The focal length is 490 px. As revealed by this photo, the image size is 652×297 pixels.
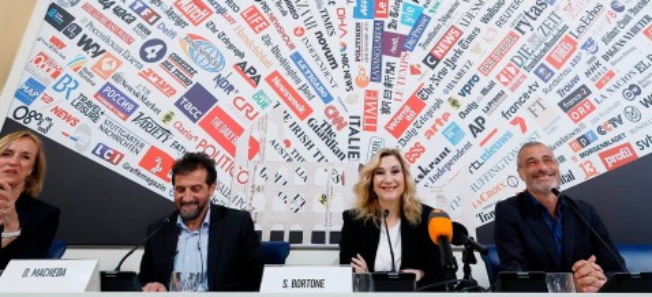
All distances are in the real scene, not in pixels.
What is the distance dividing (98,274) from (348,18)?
2.09m

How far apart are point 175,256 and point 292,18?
1530 millimetres

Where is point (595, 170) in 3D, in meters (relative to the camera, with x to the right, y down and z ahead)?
(1.40, 0.12, 2.51)

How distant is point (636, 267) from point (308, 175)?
1.49 m

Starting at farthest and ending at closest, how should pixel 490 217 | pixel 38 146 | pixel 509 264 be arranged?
pixel 490 217, pixel 38 146, pixel 509 264

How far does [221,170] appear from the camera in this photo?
2.52m

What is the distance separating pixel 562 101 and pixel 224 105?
183cm

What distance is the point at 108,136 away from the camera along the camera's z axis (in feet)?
8.43

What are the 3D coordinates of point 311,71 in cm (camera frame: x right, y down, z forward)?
(-8, -42, 271)

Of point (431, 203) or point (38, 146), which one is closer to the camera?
point (38, 146)

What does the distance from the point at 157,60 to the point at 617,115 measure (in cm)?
251

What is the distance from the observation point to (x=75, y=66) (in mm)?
2671

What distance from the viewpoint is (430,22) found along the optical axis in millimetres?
2807

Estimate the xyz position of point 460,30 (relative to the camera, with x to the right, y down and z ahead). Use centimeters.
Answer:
(78, -68, 279)

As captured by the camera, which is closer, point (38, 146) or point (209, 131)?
point (38, 146)

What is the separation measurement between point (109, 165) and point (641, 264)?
2426 mm

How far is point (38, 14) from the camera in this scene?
9.02 ft

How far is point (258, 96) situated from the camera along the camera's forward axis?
8.74 feet

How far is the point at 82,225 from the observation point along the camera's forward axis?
95.2 inches

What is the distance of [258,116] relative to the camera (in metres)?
2.63

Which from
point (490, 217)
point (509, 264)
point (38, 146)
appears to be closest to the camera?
point (509, 264)

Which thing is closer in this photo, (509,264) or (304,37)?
(509,264)

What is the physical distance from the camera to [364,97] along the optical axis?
2.66 metres
